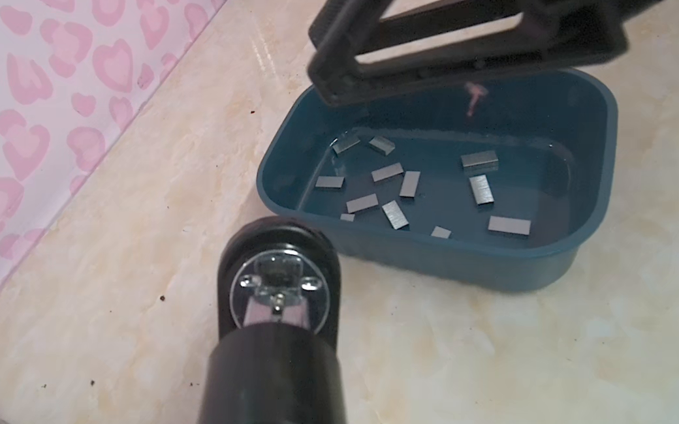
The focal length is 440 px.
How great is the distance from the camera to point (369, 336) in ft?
1.096

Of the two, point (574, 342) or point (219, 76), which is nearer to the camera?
point (574, 342)

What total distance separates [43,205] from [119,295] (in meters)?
0.229

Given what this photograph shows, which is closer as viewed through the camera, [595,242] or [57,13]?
[595,242]

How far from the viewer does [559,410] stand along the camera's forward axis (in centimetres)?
28.3

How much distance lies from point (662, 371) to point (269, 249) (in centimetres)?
27.2

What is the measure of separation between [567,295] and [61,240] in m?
0.519

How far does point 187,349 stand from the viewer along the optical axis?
362 millimetres

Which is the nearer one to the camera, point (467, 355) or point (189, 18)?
point (467, 355)

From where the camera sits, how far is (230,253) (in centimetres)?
11.7

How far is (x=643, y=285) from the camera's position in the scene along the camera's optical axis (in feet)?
1.032

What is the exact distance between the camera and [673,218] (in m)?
0.337

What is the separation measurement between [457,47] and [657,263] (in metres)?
0.263

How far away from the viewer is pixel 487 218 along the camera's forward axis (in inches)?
14.39

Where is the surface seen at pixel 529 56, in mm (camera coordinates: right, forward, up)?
(49, 127, 39)

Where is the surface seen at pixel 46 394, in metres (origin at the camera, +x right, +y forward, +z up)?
(-0.270, 0.368, -0.158)

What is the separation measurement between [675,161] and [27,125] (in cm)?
65.6

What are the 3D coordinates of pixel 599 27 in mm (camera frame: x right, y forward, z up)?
(62, 118, 42)

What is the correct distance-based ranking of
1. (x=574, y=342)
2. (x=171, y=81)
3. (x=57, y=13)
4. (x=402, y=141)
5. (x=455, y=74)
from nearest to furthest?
1. (x=455, y=74)
2. (x=574, y=342)
3. (x=402, y=141)
4. (x=57, y=13)
5. (x=171, y=81)

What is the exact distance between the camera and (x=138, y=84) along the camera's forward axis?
0.649 metres

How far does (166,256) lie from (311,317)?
360 millimetres

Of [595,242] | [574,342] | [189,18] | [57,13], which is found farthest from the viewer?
[189,18]

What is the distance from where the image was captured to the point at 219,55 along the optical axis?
0.645m
